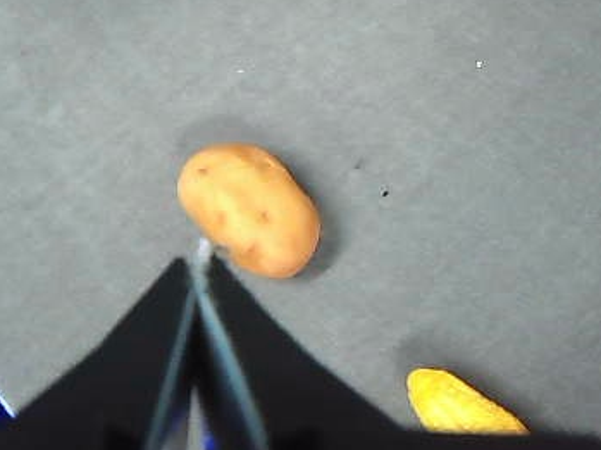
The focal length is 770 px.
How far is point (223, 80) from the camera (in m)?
0.527
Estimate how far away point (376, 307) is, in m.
0.463
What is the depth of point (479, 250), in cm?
47.5
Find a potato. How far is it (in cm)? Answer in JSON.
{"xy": [238, 192], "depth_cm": 43.9}
